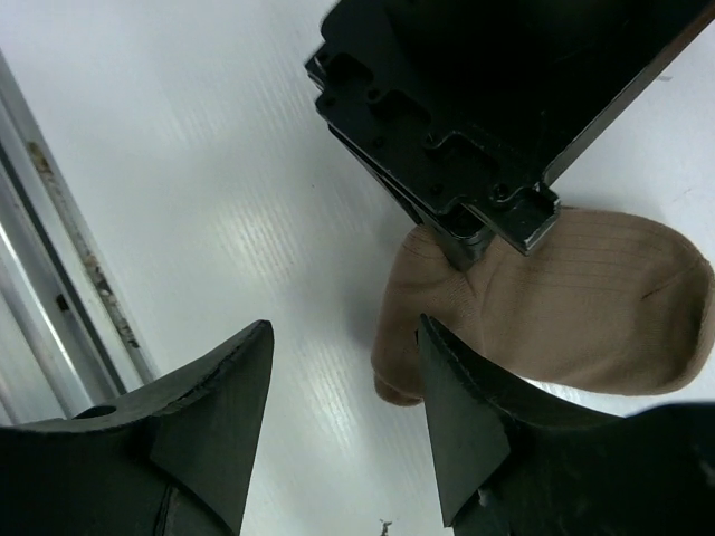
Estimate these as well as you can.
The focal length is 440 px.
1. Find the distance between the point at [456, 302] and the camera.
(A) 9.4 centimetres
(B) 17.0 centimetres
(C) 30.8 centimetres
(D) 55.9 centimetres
(B) 17.0 centimetres
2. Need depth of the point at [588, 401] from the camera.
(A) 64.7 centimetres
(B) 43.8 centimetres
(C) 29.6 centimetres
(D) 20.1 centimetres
(D) 20.1 centimetres
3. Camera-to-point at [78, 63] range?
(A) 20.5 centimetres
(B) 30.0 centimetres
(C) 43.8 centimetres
(A) 20.5 centimetres
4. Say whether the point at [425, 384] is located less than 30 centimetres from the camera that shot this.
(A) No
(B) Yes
(B) Yes
